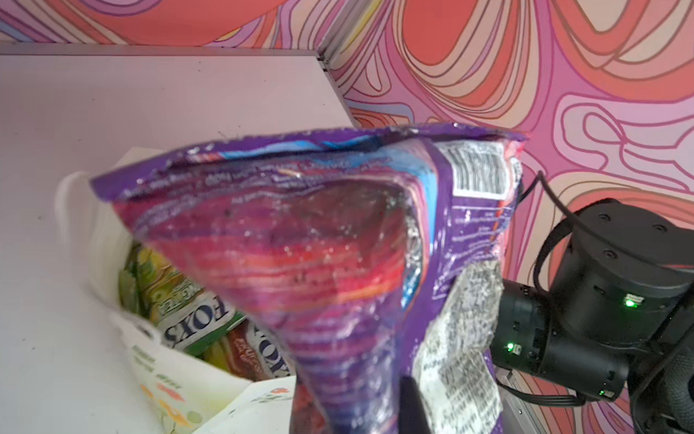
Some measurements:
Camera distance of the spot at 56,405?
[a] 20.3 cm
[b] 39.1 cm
[b] 39.1 cm
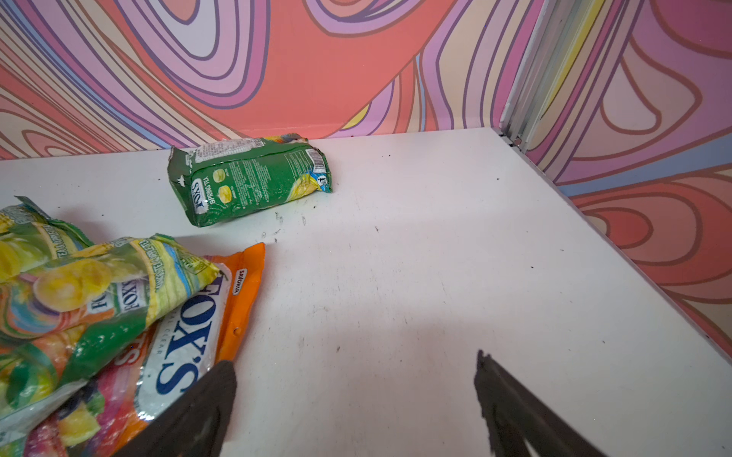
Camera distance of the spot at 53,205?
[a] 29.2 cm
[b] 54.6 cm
[a] 29.2 cm
